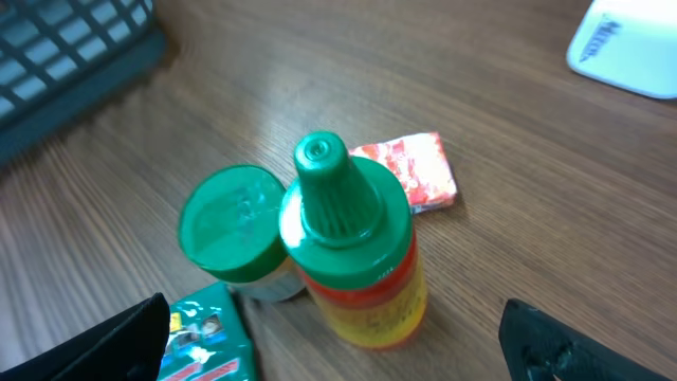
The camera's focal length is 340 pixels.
Current distance from fingertips to the red packet @ (409, 155)? Measure in mm. No need to be exact.
181 millimetres
depth of the bottle @ (346, 228)
Measure in mm. No need to be exact.
90 millimetres
how far is the bottle @ (346, 228) off the gripper centerline, left or right? Measure in mm. No need to be exact.
right 3 millimetres
